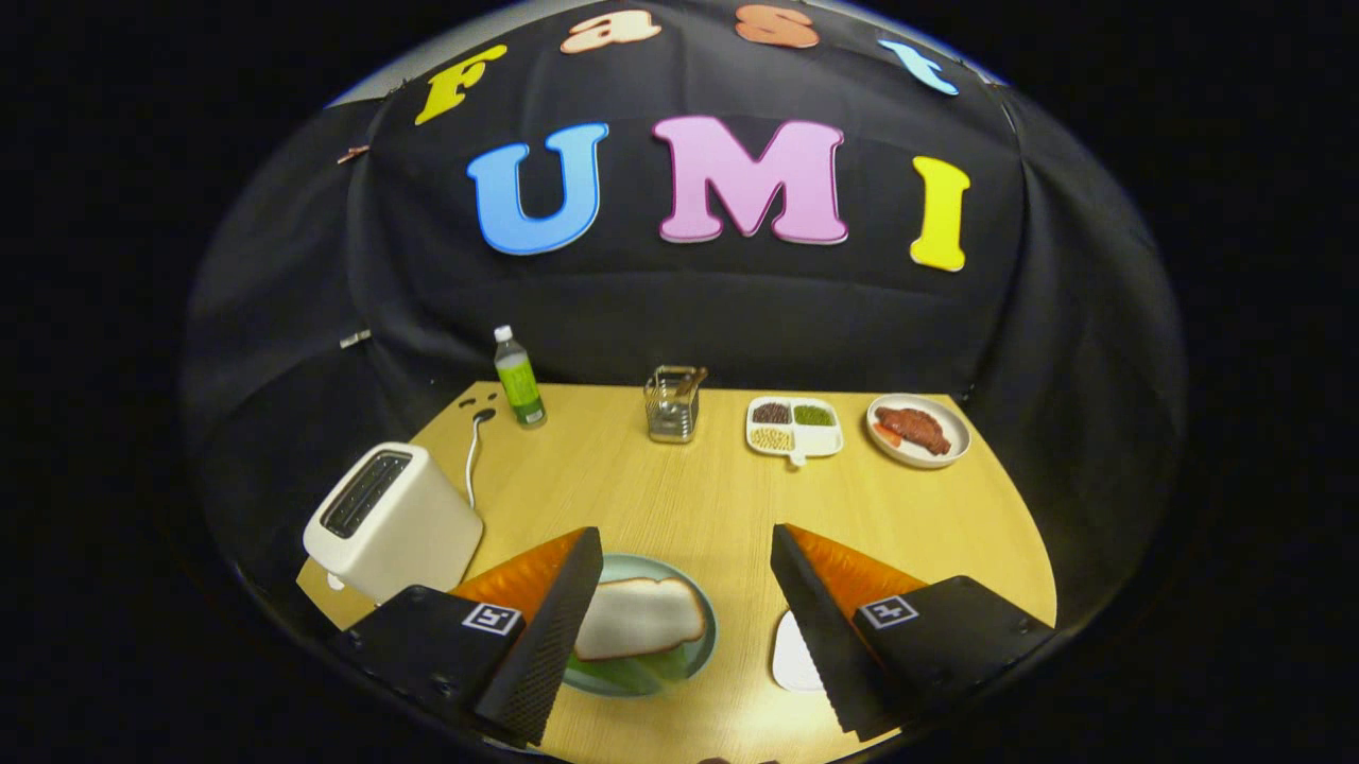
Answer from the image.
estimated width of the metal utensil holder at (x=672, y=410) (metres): 0.087
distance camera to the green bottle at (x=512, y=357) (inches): 22.5
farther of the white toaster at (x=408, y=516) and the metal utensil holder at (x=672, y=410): metal utensil holder
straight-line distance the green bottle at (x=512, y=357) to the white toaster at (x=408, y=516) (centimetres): 39.2
